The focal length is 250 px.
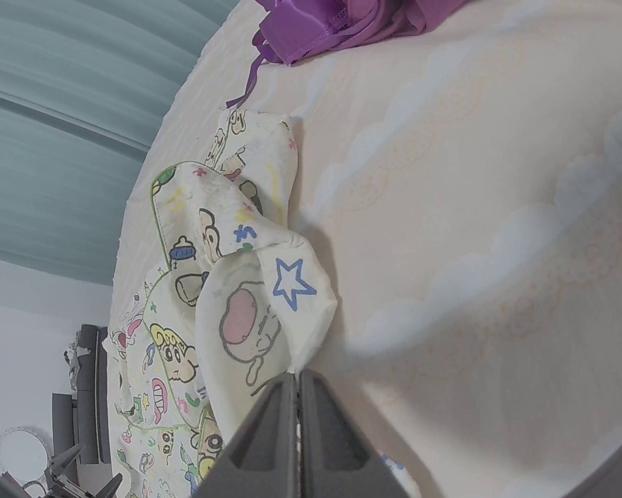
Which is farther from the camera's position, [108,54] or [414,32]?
[108,54]

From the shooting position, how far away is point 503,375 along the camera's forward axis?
0.199ft

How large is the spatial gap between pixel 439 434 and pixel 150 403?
0.33 meters

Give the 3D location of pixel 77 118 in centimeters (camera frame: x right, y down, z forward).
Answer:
(-127.1, -72.9, 90.3)

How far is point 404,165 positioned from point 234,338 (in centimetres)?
10.6

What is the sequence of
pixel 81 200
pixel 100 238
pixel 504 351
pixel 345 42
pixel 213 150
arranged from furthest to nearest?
pixel 100 238
pixel 81 200
pixel 213 150
pixel 345 42
pixel 504 351

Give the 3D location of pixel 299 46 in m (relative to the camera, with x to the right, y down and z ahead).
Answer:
(-0.005, -0.138, 0.140)

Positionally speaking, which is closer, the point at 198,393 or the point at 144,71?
the point at 198,393

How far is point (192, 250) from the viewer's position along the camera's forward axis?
0.16 meters

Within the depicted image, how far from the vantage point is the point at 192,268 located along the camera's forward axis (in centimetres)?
15.7

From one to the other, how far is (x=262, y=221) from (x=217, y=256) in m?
0.03

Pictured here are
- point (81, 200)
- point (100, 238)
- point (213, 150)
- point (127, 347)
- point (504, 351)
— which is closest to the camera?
point (504, 351)

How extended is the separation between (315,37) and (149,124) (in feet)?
4.85

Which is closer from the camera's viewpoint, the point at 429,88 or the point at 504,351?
the point at 504,351

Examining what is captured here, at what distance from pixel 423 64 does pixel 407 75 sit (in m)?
0.01

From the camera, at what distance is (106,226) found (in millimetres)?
1498

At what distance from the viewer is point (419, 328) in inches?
3.28

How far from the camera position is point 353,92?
129 millimetres

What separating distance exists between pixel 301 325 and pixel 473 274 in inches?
2.73

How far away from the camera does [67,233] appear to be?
1.38 meters

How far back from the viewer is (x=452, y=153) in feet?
0.29

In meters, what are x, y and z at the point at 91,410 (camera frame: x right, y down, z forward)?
(-1.700, 1.288, 1.274)

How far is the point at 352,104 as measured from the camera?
0.13 meters
